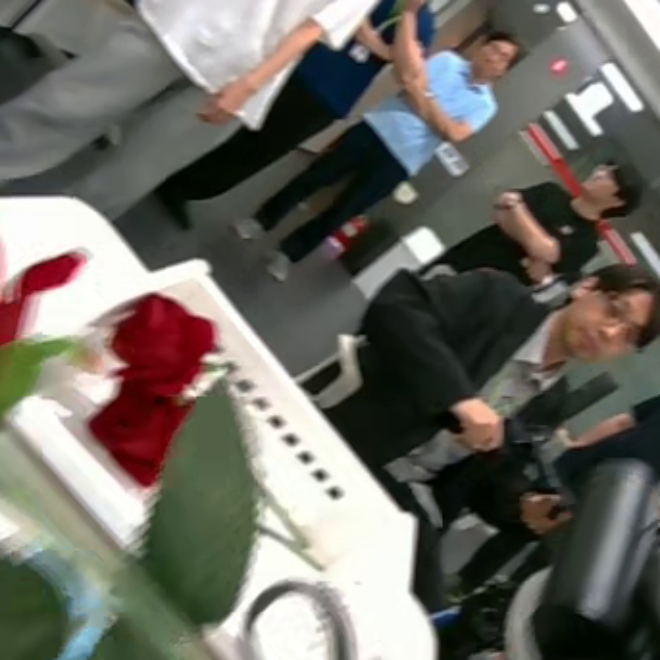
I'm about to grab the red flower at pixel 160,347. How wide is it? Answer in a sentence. The red flower at pixel 160,347 is roughly 3.0in across.
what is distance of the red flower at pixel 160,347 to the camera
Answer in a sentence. The estimated depth of the red flower at pixel 160,347 from the camera is 23.7in.
